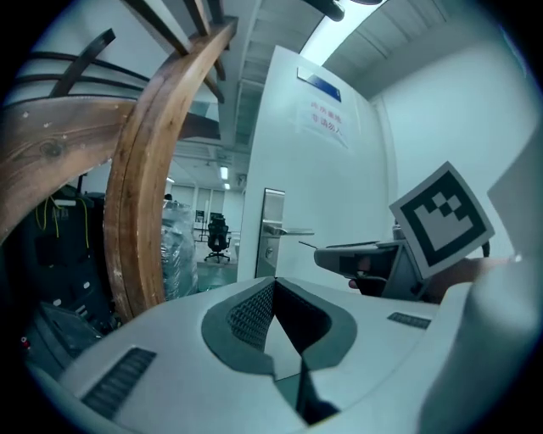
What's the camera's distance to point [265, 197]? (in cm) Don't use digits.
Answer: thirty-nine centimetres
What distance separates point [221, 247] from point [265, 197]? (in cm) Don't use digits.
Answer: two hundred eighty-eight centimetres
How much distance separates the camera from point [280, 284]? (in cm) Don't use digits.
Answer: ten centimetres
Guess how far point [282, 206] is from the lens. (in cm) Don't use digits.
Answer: forty-one centimetres
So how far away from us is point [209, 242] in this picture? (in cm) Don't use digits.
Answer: two hundred eighty-four centimetres
